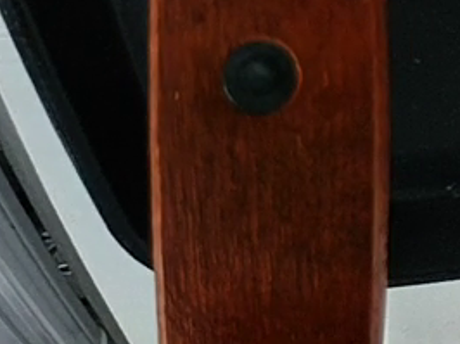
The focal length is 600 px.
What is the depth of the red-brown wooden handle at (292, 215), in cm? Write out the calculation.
Physical size ≈ 2.3 cm
Opposite edges: (153, 215), (386, 215)
Size in pixels = 386 − 153 = 233 px
Distance from the camera = focal length × physical size ÷ size in pixels = 600 × 2.3 ÷ 233 = 5.9 cm
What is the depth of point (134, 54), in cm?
14.6
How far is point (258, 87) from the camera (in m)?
0.056
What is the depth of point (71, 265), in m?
0.214
